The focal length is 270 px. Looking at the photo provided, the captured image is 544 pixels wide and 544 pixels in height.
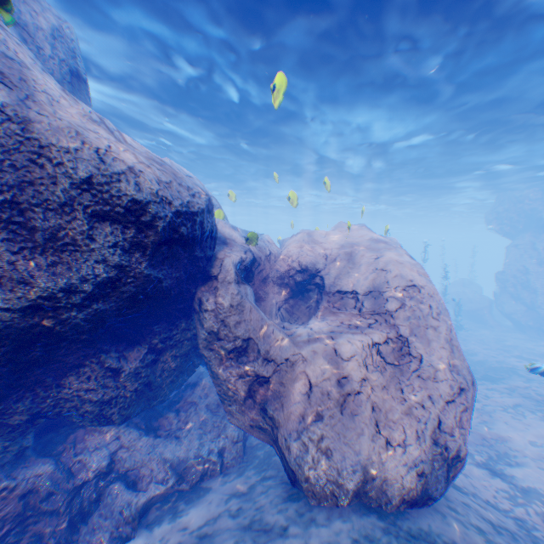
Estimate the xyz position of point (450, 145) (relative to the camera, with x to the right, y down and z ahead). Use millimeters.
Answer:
(10669, -7563, 16297)

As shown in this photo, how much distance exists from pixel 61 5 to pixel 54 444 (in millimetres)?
11894

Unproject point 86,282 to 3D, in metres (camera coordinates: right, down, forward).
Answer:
(-2.66, 0.15, 3.89)

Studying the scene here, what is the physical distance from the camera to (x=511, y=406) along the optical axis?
36.8 feet

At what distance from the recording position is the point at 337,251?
25.5 feet

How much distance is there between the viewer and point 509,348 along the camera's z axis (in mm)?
19219

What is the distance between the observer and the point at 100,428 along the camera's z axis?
609cm

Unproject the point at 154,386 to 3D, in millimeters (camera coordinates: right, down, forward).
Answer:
(-2656, 2579, 6137)

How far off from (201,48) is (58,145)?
857cm

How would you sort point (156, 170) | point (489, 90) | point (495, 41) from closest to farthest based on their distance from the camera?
point (156, 170), point (495, 41), point (489, 90)

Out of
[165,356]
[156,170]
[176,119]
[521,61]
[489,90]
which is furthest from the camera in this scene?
[176,119]

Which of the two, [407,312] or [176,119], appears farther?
[176,119]

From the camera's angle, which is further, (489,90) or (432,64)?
(489,90)

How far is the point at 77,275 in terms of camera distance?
381 centimetres

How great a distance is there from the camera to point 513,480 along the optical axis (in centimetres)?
729

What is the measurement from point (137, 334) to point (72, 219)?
2.77 meters

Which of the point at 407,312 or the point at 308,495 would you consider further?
the point at 407,312

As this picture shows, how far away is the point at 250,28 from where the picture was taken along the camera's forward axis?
8.52 meters

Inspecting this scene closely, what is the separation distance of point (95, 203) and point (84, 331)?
206cm

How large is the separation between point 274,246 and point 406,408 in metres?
5.18

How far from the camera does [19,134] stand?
3.37m

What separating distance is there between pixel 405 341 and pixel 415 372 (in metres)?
0.67

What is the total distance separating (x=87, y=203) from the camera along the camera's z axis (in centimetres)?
368
